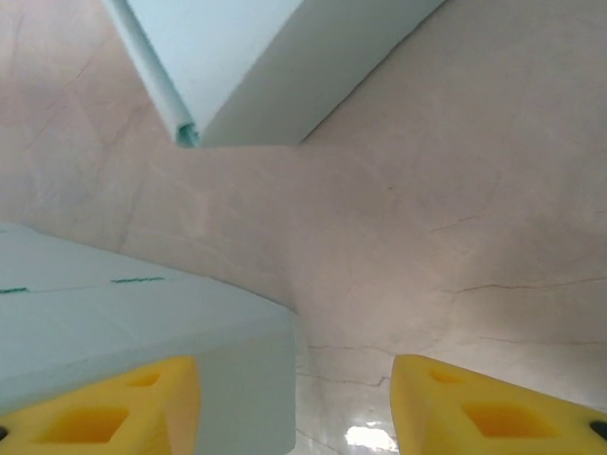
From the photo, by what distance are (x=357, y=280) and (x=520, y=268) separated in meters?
0.043

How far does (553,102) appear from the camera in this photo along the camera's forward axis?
0.092 meters

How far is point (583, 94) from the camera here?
0.089 m

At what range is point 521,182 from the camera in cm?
9.8

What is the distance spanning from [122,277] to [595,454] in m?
0.147

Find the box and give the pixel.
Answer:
[100, 311]

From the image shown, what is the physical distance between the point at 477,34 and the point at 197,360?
0.325ft

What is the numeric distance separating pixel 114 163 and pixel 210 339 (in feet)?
0.390

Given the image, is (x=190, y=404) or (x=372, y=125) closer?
(x=190, y=404)

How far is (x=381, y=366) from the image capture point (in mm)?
127

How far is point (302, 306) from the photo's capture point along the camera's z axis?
0.141 metres

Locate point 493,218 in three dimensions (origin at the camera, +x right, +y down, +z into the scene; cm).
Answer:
(4.3, -0.2, 10.3)

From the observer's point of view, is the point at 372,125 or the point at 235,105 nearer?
the point at 235,105

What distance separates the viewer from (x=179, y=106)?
0.330 ft

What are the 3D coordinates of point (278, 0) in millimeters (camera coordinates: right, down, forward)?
(-5, -42, 79)

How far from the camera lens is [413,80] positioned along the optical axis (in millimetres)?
109

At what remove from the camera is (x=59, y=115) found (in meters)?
0.222

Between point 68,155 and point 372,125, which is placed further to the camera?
point 68,155
